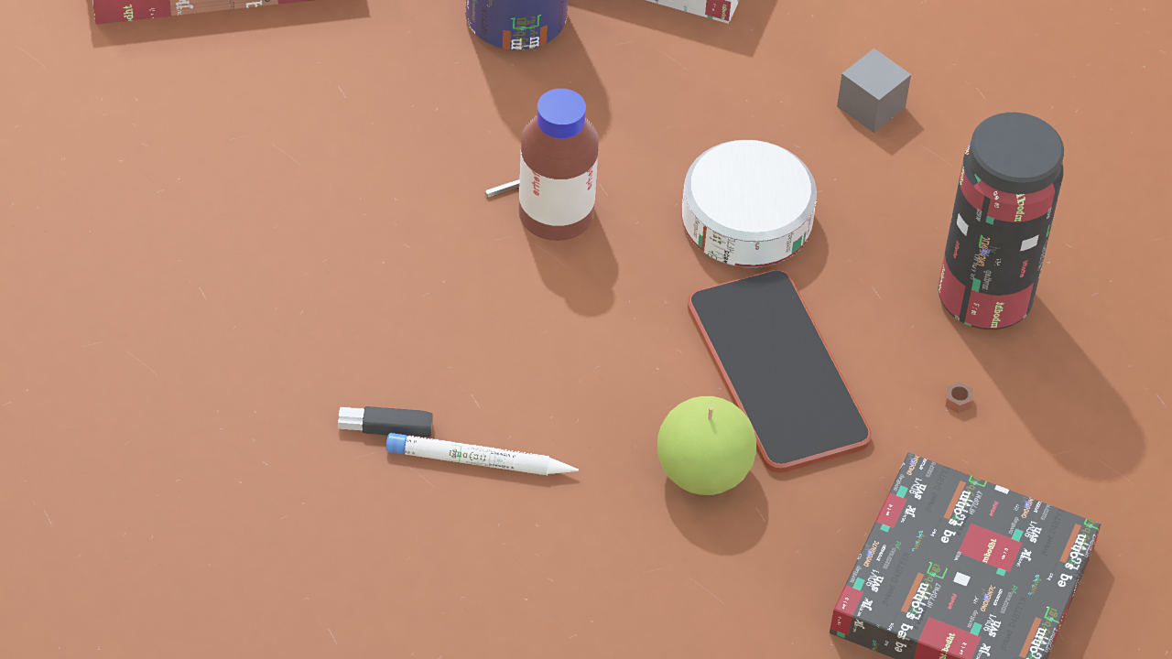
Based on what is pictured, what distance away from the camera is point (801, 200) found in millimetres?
2098

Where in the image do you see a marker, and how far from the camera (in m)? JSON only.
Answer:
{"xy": [475, 455], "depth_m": 1.995}

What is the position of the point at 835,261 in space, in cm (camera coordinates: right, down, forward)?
(16.0, -4.4, 211.4)

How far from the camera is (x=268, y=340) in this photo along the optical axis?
2056 millimetres

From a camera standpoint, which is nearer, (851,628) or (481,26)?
(851,628)

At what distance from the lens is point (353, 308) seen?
2.074m

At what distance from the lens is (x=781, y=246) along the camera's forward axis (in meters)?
2.093

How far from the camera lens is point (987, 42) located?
223.7 cm

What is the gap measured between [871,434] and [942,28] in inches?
14.01

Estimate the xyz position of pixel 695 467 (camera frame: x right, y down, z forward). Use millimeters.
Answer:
(65, 82, 1959)

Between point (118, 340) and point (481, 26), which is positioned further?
point (481, 26)

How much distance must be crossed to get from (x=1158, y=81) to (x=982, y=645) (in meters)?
0.498

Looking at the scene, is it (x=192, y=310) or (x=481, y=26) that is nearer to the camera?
(x=192, y=310)

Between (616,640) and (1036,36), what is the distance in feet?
1.877

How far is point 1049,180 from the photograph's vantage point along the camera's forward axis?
1.977 m

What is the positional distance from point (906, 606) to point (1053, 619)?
0.086 m

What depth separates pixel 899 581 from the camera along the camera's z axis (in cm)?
193.1

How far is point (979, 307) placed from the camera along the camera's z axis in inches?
81.16

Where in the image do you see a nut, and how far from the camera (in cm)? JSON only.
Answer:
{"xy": [960, 391], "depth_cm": 204.8}
